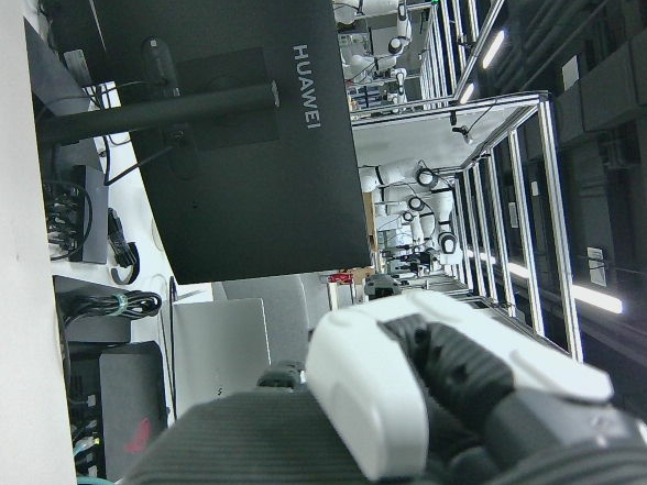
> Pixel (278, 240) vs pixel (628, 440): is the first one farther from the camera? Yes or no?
Yes.
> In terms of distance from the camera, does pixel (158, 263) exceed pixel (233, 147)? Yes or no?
Yes.
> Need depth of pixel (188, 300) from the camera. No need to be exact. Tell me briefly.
Somewhere near 1.08m.
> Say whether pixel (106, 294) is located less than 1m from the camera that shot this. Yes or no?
Yes.
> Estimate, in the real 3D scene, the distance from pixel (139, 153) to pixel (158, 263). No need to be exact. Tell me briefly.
0.27m or so.
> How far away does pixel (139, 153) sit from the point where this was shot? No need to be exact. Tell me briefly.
Pixel (139, 153) sits about 0.77m away.
